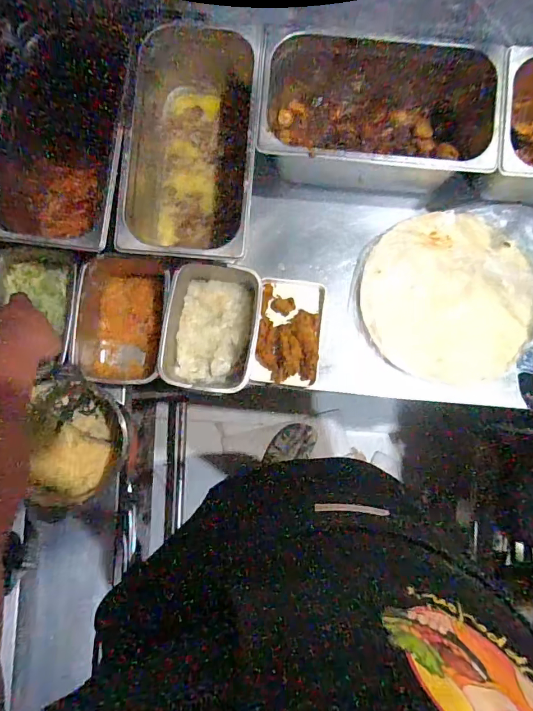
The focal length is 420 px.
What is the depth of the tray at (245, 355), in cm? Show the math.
Edges: (224, 265), (200, 392)
Real span ≈ 19.3 cm
Apparent span = √((224 - 200)² + (392 - 265)²) = 129 px
Distance = focal length × real span / apparent span = 420 × 19.3 / 129 = 62.8 cm
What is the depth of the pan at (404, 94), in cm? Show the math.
Edges: (261, 103), (500, 124)
Real span ≈ 35.2 cm
Apparent span = √((500 - 261)² + (124 - 103)²) = 240 px
Distance = focal length × real span / apparent span = 420 × 35.2 / 240 = 61.6 cm
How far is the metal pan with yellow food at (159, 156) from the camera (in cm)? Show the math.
Edges: (201, 23), (177, 257)
Real span ≈ 34.6 cm
Apparent span = √((201 - 177)² + (257 - 23)²) = 235 px
Distance = focal length × real span / apparent span = 420 × 34.6 / 235 = 61.8 cm
